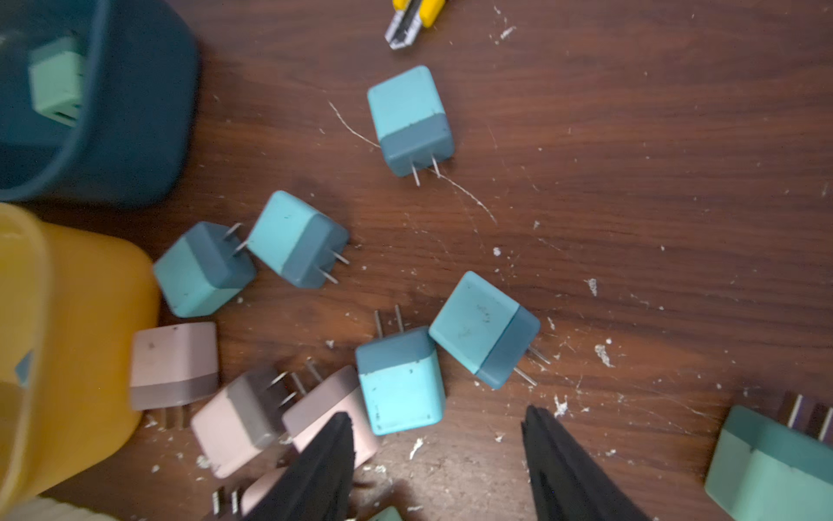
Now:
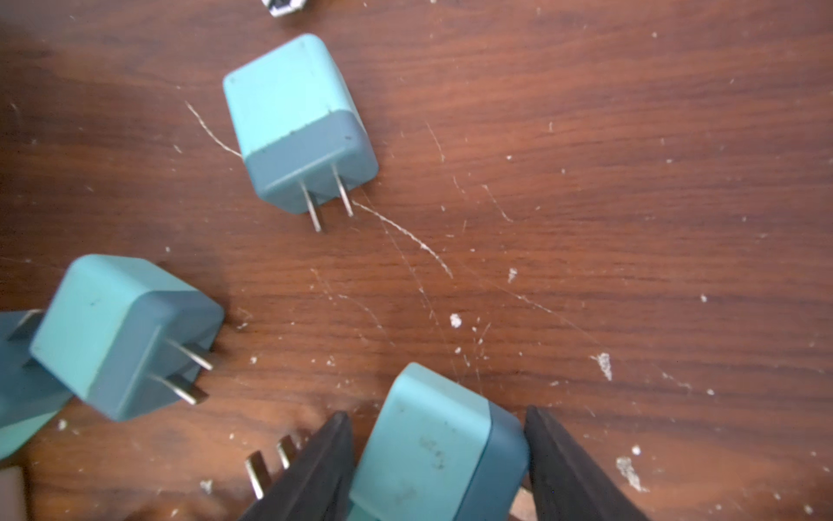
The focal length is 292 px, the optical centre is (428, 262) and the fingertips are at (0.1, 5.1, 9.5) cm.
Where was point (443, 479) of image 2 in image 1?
[487, 328]
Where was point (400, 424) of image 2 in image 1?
[466, 296]
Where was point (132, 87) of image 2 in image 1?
[293, 89]
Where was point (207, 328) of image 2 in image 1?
[341, 243]
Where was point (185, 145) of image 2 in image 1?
[327, 128]
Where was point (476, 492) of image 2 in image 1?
[506, 339]
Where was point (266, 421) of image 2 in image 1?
[370, 306]
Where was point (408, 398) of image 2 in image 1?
[473, 282]
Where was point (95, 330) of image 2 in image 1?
[288, 232]
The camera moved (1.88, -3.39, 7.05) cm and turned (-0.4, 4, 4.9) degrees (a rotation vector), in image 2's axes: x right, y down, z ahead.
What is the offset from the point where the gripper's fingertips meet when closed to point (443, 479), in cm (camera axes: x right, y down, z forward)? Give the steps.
In image 1: (487, 328)
Lens distortion: small
Without the rotation = (487, 328) rotated by (0.4, -4, -4.9) degrees = (471, 321)
Disparity in y = 321 - 479 = -158 px
Pixels from centre = 321 - 262 = 59 px
Depth = (focal length * move down - pixels from centre * move ahead) / disparity = (292 * (-3.39) - 59 * 7.05) / (-158) = (-989.88 - 415.95) / (-158) = -1405.83 / (-158) = 8.9 cm
Right of the camera ~ 0.4 cm
Down from the camera ~ 6.2 cm
Offset = (right, down, depth) - fingertips = (0.4, 6.2, 8.9) - (0.1, 5.1, 9.5) = (0.3, 1.1, -0.6) cm
Between the fingers? yes
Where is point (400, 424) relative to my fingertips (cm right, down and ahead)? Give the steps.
In image 1: (466, 296)
Lens distortion: small
Without the rotation = (466, 296) rotated by (0.4, -4, -4.9) degrees = (448, 291)
Disparity in y = 291 - 424 = -133 px
Pixels from centre = 291 - 262 = 29 px
Depth = (focal length * move down - pixels from centre * move ahead) / disparity = (292 * (-3.39) - 29 * 7.05) / (-133) = (-989.88 - 204.45) / (-133) = -1194.33 / (-133) = 9.0 cm
Right of the camera ~ -0.9 cm
Down from the camera ~ 4.6 cm
Offset = (right, down, depth) - fingertips = (-0.9, 4.6, 9.0) - (0.1, 5.1, 9.5) = (-1.0, -0.5, -0.5) cm
Between the fingers? yes
